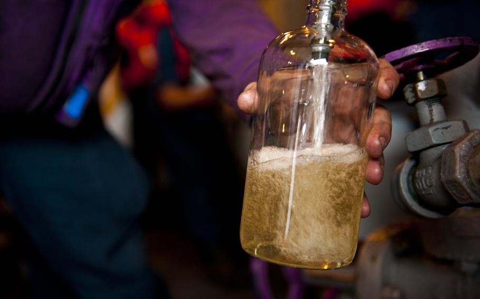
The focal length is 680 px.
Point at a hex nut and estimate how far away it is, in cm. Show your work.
Location: (435, 135)
Edge pixels: (406, 143), (468, 125)
Apparent span = √((468 − 406)² + (143 − 125)²) = 65 px
True span ≈ 4.6 cm
Depth = focal length × true span / apparent span = 680 × 4.6 / 65 = 48.1 cm
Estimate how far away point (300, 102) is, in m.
0.507
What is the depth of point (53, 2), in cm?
65.3
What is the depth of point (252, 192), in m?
0.490
